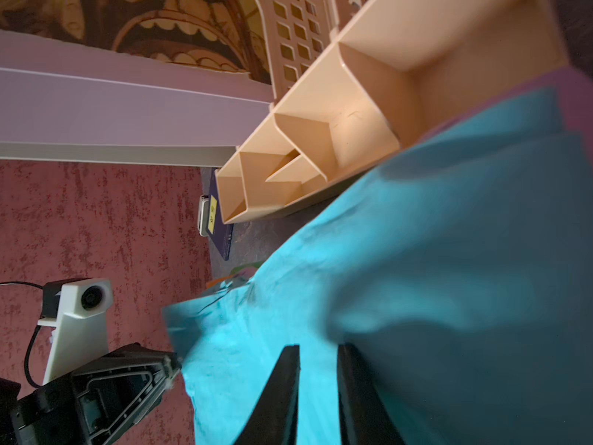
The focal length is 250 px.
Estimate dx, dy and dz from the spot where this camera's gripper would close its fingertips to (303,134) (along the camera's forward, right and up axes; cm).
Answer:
(13.7, 0.0, 12.7)

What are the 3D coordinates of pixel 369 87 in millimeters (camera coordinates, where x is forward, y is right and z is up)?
(159, 48, 82)

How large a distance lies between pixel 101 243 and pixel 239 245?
39.9cm

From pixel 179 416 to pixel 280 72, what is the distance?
83.7 cm

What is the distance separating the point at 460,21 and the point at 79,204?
2.757 feet

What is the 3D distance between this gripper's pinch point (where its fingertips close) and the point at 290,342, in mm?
35

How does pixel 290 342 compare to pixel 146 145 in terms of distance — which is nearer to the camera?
pixel 290 342

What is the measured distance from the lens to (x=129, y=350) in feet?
0.855

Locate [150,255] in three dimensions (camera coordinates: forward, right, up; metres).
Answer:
(0.730, -0.404, -0.085)

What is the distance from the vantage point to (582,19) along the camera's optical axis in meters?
0.122

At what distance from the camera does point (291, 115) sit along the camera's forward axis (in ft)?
0.738

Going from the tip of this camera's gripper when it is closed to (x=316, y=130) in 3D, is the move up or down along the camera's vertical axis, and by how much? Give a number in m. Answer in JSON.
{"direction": "up", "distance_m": 0.134}

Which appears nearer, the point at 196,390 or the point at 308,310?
the point at 308,310

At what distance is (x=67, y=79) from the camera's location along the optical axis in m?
0.177

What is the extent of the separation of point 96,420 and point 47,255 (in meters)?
0.583

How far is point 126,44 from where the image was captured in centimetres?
19.3

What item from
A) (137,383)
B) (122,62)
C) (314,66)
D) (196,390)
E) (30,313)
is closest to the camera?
(314,66)

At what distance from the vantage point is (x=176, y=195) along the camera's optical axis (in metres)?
0.789

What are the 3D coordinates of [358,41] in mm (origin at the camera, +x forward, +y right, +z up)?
(149, 39, 103)

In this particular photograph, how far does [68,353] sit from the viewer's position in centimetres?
24.6

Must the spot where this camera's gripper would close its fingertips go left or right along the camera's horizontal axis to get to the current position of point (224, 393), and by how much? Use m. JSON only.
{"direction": "left", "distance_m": 0.074}

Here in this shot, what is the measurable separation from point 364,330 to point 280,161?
246mm

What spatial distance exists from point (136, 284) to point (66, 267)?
148 mm

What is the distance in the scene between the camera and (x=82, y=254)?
0.660m

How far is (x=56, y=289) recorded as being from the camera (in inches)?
9.85

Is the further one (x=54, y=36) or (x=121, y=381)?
(x=121, y=381)

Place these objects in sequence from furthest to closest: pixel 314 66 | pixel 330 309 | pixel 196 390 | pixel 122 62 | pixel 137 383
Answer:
pixel 196 390
pixel 137 383
pixel 122 62
pixel 314 66
pixel 330 309
